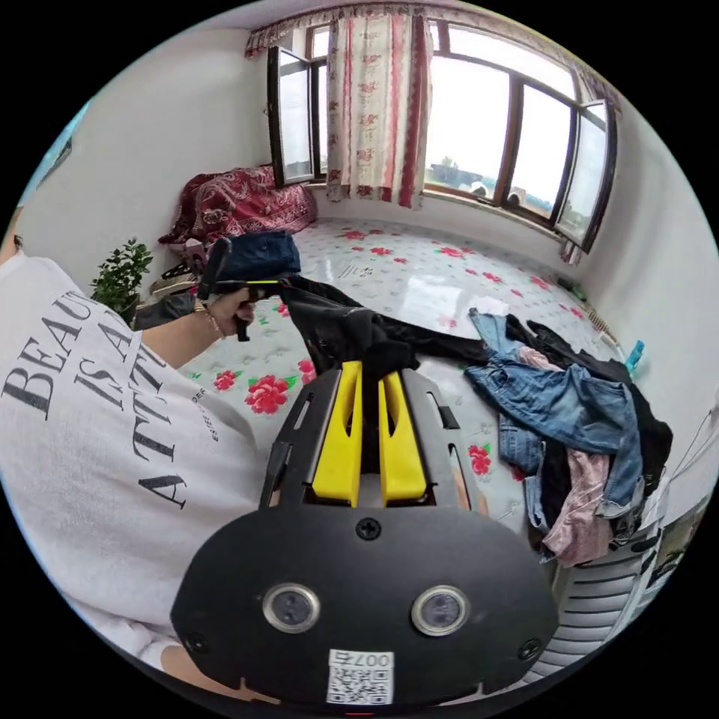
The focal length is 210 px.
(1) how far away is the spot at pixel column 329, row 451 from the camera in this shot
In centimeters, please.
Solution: about 7.0 cm
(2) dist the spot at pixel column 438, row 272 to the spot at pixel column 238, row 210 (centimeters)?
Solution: about 135.5 cm
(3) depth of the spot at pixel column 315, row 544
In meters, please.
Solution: about 0.040 m
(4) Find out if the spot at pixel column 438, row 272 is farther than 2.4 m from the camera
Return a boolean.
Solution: false
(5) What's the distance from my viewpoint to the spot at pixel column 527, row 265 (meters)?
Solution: about 1.392 m
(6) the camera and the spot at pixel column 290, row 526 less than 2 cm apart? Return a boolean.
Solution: false
